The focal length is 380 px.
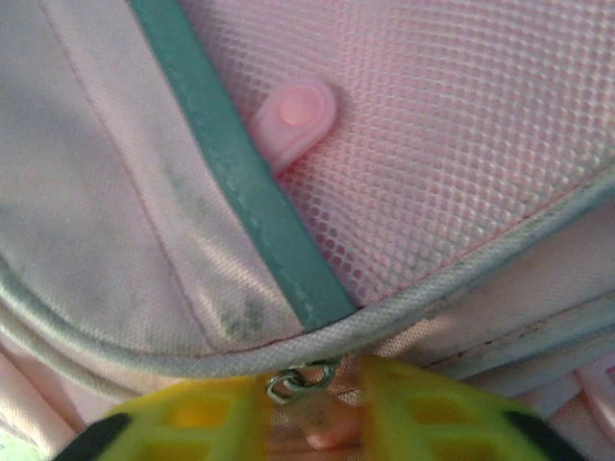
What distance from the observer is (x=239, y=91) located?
2.92 inches

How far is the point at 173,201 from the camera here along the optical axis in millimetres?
70

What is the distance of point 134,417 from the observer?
0.206ft

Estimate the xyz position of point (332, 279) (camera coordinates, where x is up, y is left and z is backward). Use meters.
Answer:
(-0.008, -0.004, -0.064)

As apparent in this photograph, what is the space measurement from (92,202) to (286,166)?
39 mm

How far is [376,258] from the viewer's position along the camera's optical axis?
65 millimetres

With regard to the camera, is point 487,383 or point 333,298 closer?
point 333,298

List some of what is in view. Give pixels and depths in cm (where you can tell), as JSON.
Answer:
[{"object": "teal trim strip", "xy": [241, 183], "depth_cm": 6.8}, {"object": "metal ring", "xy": [300, 381]}]

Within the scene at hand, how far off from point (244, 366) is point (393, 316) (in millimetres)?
26

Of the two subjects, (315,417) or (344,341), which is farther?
(315,417)

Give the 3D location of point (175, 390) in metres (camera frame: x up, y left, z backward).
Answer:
(-0.030, 0.026, -0.072)

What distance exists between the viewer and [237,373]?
6.2 centimetres

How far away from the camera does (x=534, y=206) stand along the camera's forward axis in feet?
0.202

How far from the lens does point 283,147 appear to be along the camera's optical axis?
6.9 centimetres

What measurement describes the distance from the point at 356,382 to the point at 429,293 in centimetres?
3.4

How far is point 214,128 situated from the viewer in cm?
7.1

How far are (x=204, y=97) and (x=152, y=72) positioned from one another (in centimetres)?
1.3
